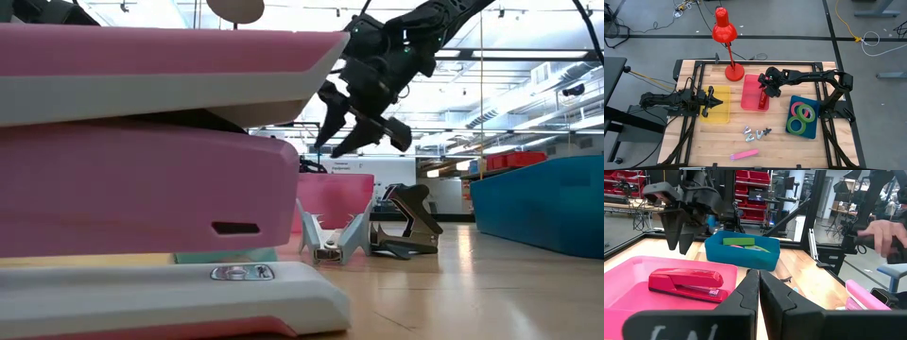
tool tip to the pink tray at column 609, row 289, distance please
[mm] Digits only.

354

